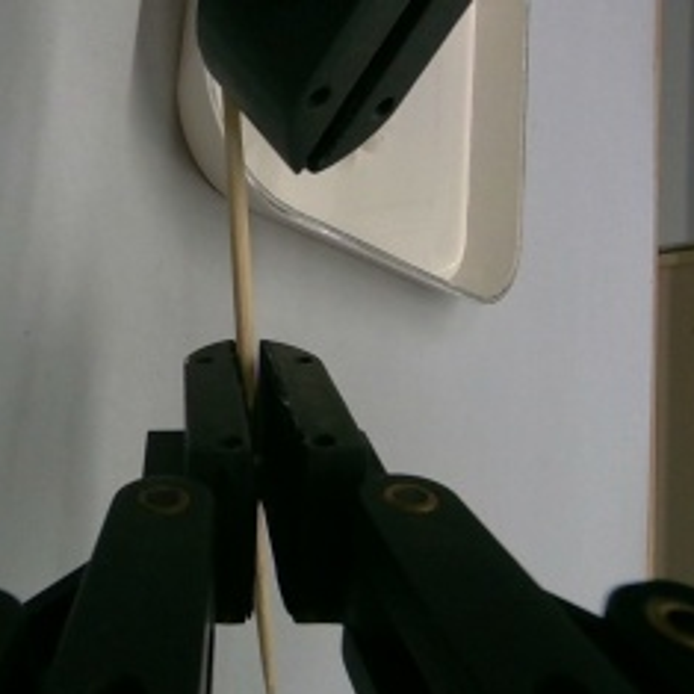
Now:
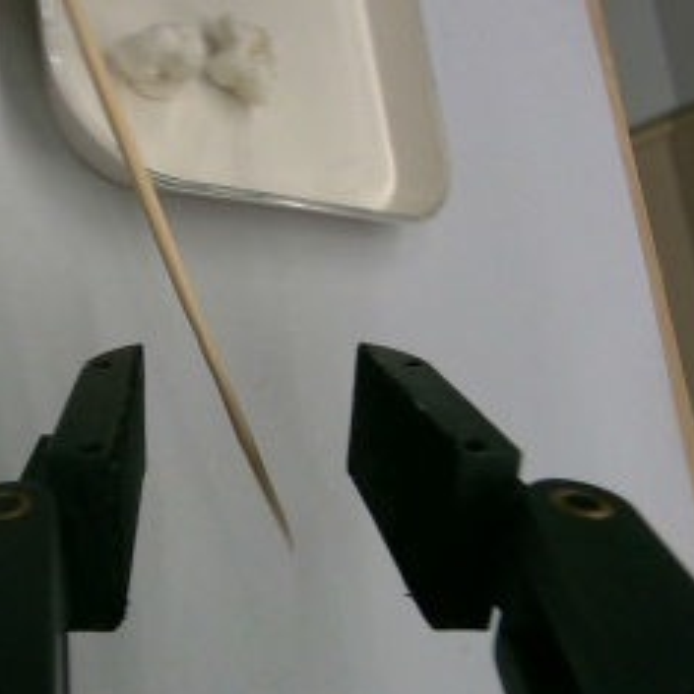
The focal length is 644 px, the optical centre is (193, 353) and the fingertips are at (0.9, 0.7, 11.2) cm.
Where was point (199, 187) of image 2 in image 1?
[296, 214]
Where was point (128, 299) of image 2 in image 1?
[201, 312]
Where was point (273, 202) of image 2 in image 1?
[354, 247]
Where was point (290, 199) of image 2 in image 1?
[370, 248]
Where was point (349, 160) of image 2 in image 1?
[428, 225]
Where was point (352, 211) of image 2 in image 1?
[425, 276]
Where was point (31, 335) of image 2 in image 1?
[107, 325]
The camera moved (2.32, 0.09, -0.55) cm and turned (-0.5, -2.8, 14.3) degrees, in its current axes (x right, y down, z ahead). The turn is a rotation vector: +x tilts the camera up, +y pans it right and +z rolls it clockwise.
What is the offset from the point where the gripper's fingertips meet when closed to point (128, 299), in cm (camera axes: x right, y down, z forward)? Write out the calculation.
In image 1: (201, 312)
Lens distortion: small
Corrected for the turn = (201, 312) rotated by (0.5, 2.8, -14.3) degrees = (221, 302)
Parallax in x = 221 - 128 = 93 px
Pixels from centre = 221 - 193 = 28 px
Depth = (focal length * move right - pixels from centre * move ahead) / parallax = (644 * 2.32 - 28 * (-0.55)) / 93 = (1494.08 - (-15.4)) / 93 = 1509.48 / 93 = 16.2 cm
Right of the camera = (x - centre x) * depth / focal length = (128 - 193) * 16.2 / 644 = -1.6 cm
Down from the camera = (y - centre y) * depth / focal length = (299 - 353) * 16.2 / 644 = -1.4 cm
From the fingertips = (right, down, depth) - fingertips = (-1.6, -1.4, 16.2) - (0.9, 0.7, 11.2) = (-2.5, -2.1, 5.0) cm
Between the fingers? no
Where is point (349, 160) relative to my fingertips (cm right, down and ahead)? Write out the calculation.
In image 1: (428, 225)
Lens distortion: small
Corrected for the turn = (428, 225) rotated by (0.5, 2.8, -14.3) degrees = (424, 158)
Parallax in x = 424 - 349 = 75 px
Pixels from centre = 424 - 193 = 231 px
Depth = (focal length * move right - pixels from centre * move ahead) / parallax = (644 * 2.32 - 231 * (-0.55)) / 75 = (1494.08 - (-127.05)) / 75 = 1621.13 / 75 = 21.6 cm
Right of the camera = (x - centre x) * depth / focal length = (349 - 193) * 21.6 / 644 = 5.2 cm
Down from the camera = (y - centre y) * depth / focal length = (160 - 353) * 21.6 / 644 = -6.5 cm
From the fingertips = (right, down, depth) - fingertips = (5.2, -6.5, 21.6) - (0.9, 0.7, 11.2) = (4.3, -7.2, 10.4) cm
Between the fingers? no
